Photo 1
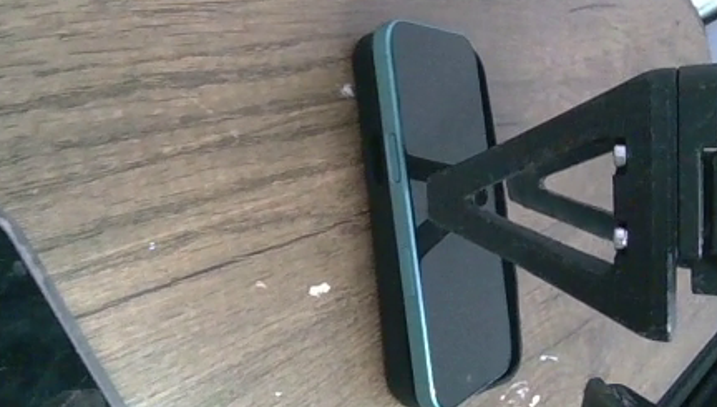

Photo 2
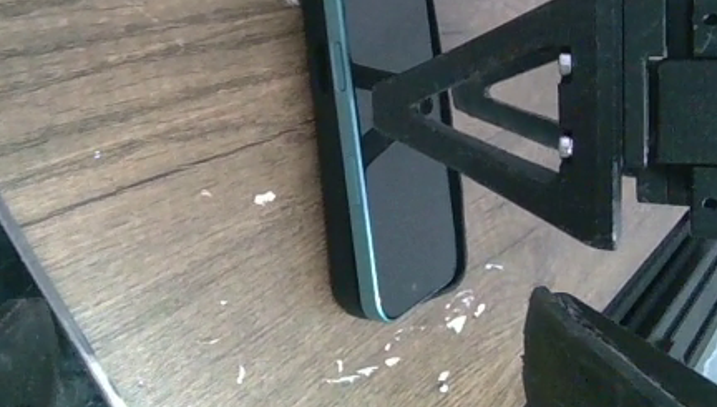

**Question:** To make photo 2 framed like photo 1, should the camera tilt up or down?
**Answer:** Up.

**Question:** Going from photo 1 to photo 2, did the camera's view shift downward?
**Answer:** Yes.

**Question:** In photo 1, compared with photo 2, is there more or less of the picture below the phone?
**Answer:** Less.

